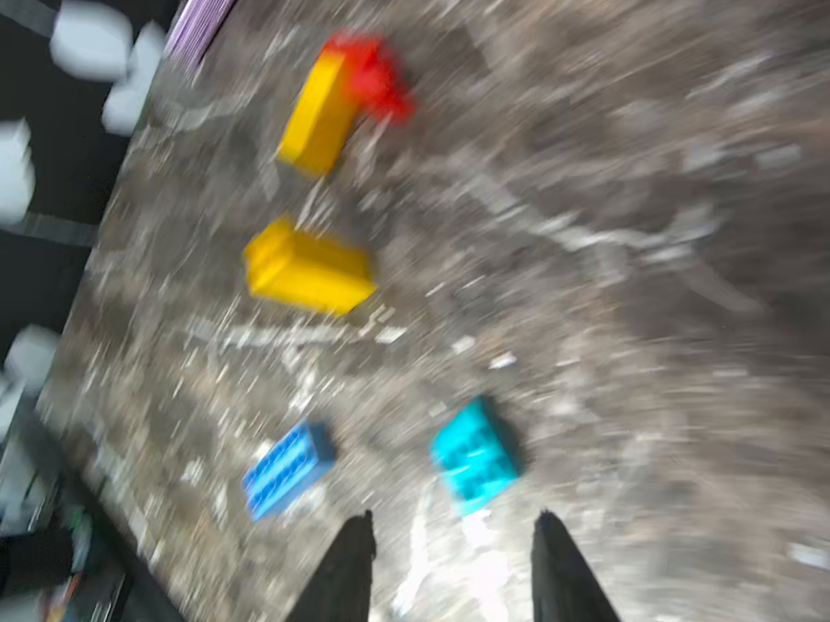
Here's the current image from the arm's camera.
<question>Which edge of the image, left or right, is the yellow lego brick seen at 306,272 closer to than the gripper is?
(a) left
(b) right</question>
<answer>(a)</answer>
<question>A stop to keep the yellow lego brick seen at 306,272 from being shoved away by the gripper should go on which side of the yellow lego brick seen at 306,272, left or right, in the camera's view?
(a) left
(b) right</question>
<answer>(a)</answer>
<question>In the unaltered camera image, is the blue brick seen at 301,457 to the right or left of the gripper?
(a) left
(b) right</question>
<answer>(a)</answer>
